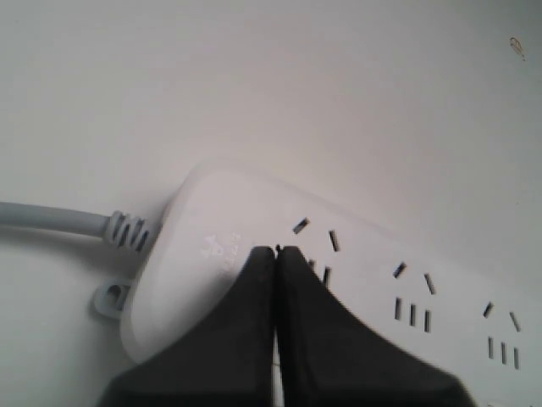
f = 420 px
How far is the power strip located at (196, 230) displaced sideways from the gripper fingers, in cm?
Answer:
left 2.5 centimeters
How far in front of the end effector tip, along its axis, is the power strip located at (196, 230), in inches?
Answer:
about 0.7 inches
